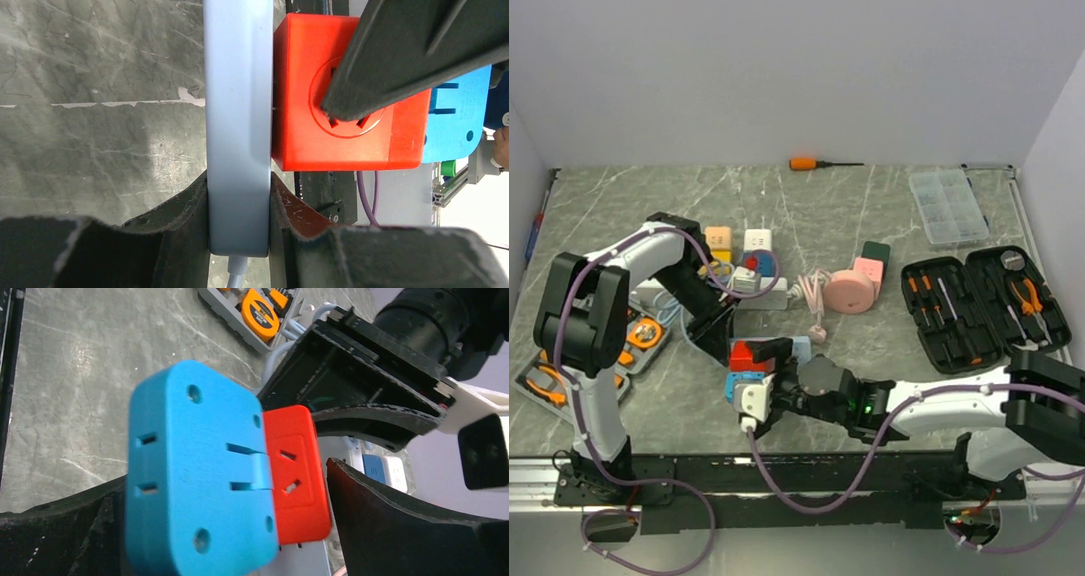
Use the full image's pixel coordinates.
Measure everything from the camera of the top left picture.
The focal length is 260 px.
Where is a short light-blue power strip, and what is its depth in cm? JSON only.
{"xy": [238, 120], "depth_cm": 10.1}
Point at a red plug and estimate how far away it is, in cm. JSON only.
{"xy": [341, 127], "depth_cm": 9.7}
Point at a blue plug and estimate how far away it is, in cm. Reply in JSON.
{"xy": [452, 114], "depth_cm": 13.1}
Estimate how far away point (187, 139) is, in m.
0.22
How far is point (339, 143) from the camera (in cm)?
9.9
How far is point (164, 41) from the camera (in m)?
0.20
